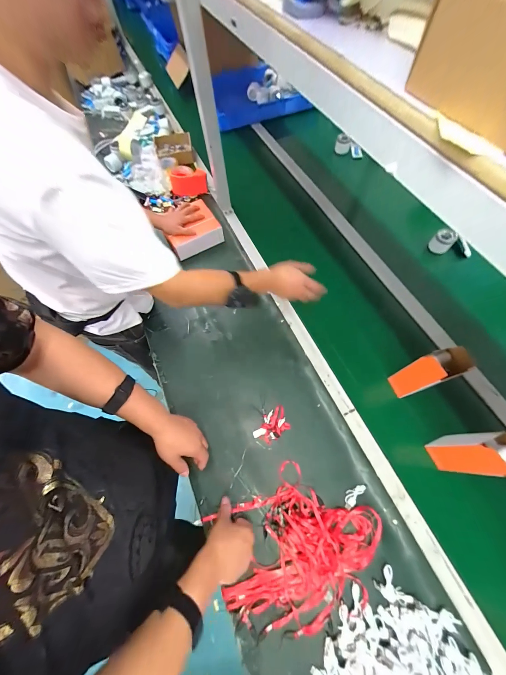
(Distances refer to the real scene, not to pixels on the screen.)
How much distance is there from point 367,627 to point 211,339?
0.69 metres

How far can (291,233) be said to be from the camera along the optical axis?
1578 millimetres

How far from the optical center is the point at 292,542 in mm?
506

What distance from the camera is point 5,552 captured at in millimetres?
187

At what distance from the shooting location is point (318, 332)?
97.3 centimetres

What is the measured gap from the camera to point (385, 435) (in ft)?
2.40

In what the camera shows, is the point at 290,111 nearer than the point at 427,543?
No

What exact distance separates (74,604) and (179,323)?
2.059ft

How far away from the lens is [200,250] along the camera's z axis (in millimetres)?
879

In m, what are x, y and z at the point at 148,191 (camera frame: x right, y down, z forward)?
(-0.451, -0.630, 1.071)

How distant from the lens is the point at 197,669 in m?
1.00

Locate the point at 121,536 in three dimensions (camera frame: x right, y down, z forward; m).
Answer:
(-0.161, 0.243, 0.303)

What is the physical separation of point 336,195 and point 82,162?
1233mm

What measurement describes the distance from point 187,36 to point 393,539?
55.09 inches

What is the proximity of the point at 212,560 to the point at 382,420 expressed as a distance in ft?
1.88

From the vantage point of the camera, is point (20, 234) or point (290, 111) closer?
point (20, 234)

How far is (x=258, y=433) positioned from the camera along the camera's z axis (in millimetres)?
619

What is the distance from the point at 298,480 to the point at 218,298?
1.486 feet

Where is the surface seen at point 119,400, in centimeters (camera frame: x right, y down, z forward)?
(-22.8, 10.8, 42.5)

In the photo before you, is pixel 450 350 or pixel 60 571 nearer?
pixel 60 571

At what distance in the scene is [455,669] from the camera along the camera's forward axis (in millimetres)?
435

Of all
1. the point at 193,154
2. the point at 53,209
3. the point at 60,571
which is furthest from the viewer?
the point at 193,154

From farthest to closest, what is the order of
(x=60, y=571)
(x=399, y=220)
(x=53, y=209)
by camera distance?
(x=399, y=220), (x=53, y=209), (x=60, y=571)
